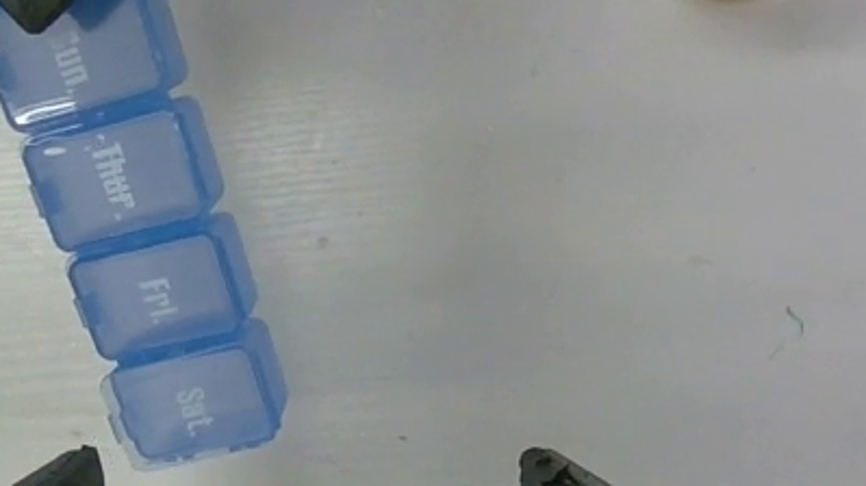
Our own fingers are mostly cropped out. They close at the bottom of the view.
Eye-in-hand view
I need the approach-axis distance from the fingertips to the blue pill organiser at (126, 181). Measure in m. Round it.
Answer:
0.07 m
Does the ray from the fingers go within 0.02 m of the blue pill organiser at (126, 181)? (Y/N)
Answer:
N
